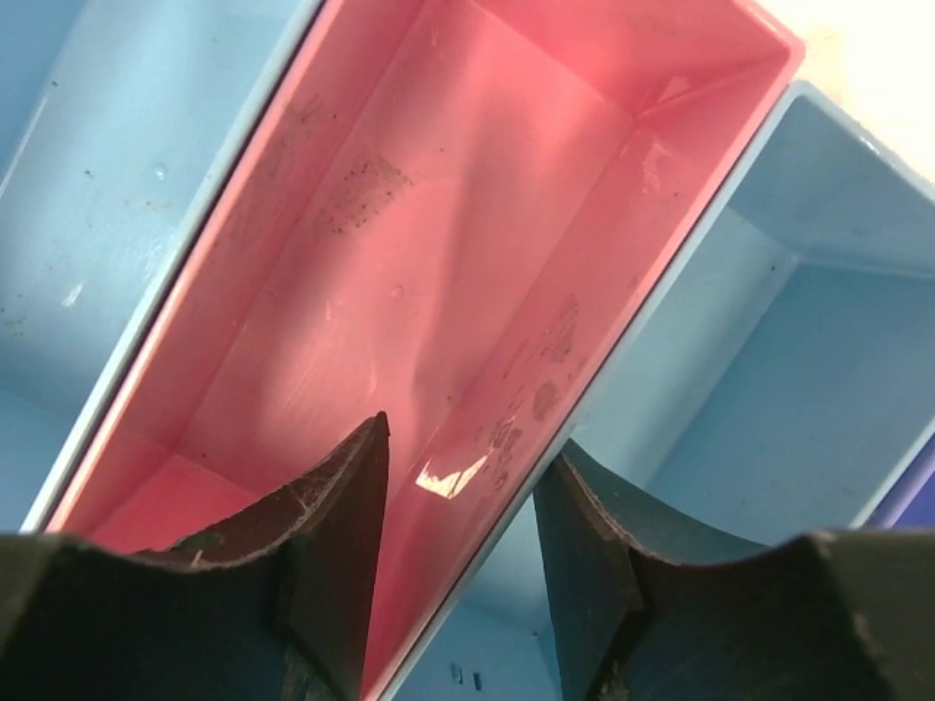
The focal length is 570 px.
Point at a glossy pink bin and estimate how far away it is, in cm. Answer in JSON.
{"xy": [469, 183], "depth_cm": 16.3}
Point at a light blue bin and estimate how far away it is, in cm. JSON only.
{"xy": [135, 98], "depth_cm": 15.1}
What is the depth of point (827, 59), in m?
0.174
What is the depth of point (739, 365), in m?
0.189
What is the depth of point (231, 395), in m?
0.163
